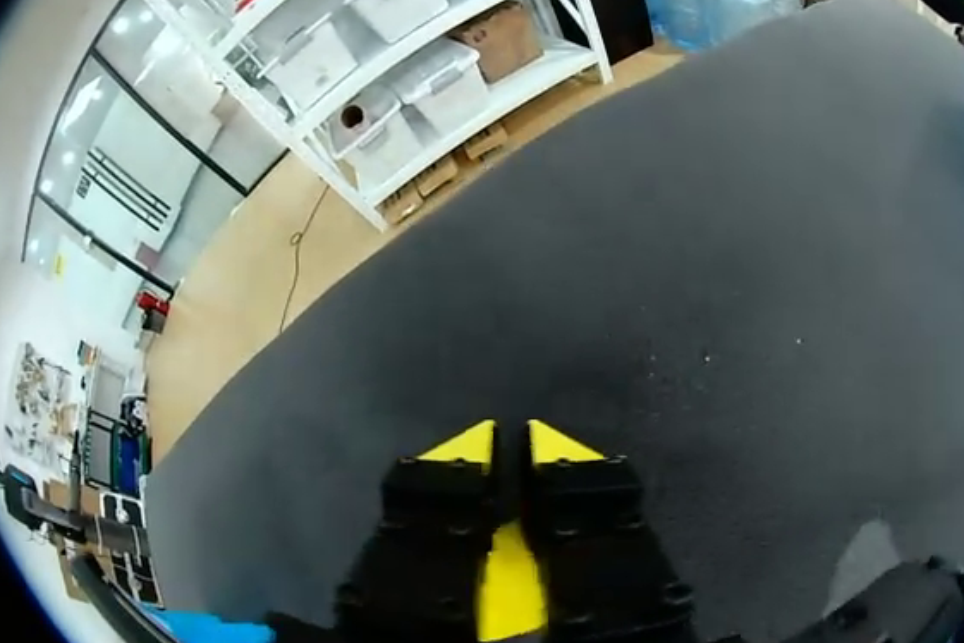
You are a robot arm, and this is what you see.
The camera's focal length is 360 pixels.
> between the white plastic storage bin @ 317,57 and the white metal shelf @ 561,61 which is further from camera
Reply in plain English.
From the camera's viewpoint, the farther of the white plastic storage bin @ 317,57 and the white metal shelf @ 561,61 is the white metal shelf.
